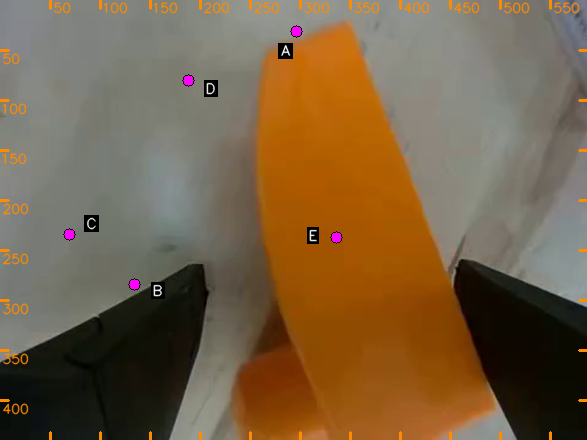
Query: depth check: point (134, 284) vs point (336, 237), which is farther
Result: Point (134, 284)
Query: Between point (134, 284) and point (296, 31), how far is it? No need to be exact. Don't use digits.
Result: Eighty-four millimetres
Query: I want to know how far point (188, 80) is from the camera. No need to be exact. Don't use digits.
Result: One hundred nine millimetres
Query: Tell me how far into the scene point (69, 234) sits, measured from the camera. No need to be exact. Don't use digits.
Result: One hundred nine millimetres
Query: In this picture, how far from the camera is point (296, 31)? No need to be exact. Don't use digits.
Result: One hundred eleven millimetres
